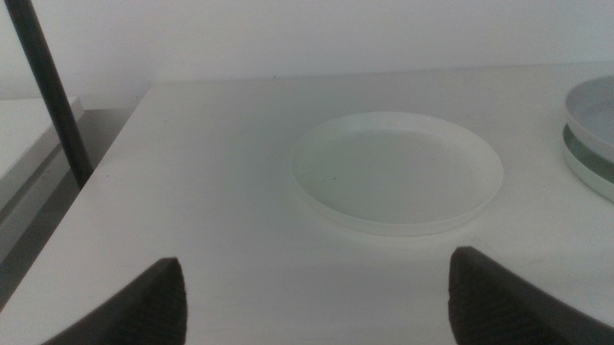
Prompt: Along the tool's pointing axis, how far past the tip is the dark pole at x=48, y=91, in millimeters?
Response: ~306 millimeters.

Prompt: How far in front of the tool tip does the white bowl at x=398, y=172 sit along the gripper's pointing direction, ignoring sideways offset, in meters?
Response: ~0.276 meters.

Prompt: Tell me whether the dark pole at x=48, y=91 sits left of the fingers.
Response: Yes.

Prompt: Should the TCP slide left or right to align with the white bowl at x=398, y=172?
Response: Right.

